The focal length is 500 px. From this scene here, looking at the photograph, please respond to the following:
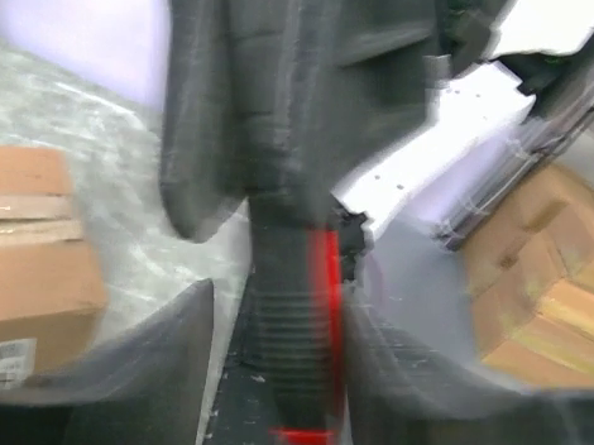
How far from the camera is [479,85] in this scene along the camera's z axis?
44.8 centimetres

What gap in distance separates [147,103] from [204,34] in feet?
2.11

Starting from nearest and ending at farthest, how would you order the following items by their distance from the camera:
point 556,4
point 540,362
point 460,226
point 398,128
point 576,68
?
point 398,128 < point 556,4 < point 576,68 < point 540,362 < point 460,226

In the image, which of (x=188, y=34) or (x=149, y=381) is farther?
(x=188, y=34)

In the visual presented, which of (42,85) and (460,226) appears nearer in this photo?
(42,85)

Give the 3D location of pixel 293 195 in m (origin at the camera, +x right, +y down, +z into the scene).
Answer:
(-0.001, -0.004, 0.083)

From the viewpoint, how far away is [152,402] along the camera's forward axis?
7.6 centimetres

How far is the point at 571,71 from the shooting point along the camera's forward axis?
418 millimetres

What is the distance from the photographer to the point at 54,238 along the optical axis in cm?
34.7

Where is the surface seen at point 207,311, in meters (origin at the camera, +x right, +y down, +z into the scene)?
(-0.022, 0.022, 0.120)

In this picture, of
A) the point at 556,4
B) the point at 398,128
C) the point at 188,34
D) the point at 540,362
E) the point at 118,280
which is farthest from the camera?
the point at 540,362

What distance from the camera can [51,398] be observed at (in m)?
0.06

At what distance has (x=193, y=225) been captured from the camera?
0.09 metres

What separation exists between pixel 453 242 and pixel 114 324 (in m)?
0.53

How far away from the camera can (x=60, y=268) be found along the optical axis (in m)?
0.33

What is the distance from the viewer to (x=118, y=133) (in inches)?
24.67

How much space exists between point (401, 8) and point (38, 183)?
1.090ft

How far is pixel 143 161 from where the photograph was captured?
61.0cm

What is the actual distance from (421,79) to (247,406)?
0.37 meters

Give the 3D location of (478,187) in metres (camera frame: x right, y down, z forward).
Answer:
(0.270, -0.051, 0.737)

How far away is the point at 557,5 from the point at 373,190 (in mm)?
194

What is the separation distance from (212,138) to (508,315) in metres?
0.59

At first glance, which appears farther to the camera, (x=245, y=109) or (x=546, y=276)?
(x=546, y=276)
